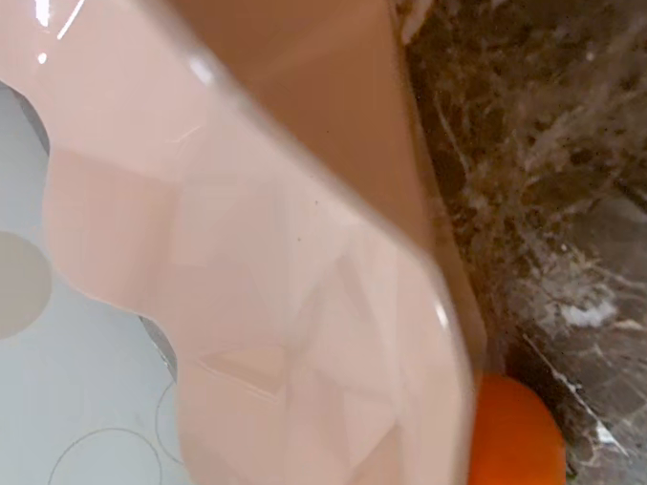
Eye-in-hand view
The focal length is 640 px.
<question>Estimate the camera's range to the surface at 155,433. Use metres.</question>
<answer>0.761</answer>
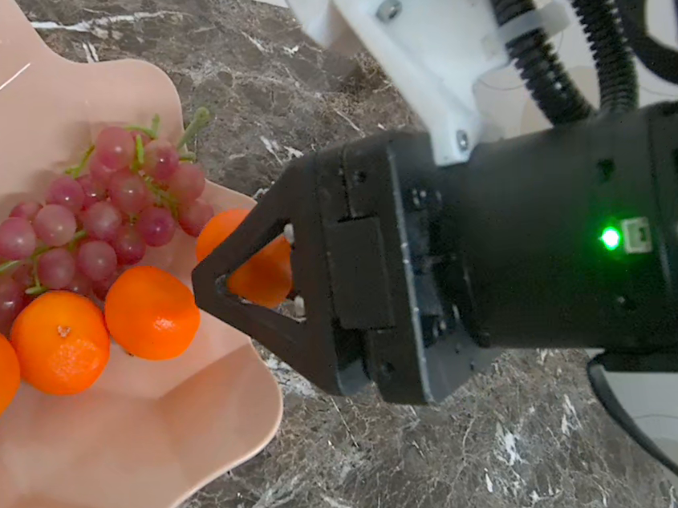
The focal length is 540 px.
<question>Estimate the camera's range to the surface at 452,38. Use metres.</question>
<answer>0.177</answer>
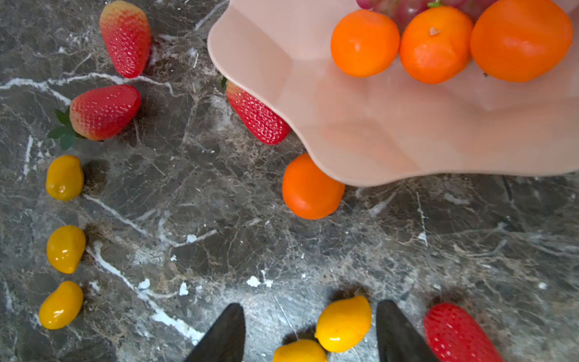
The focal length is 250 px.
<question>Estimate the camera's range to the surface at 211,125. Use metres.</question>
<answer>0.223</answer>
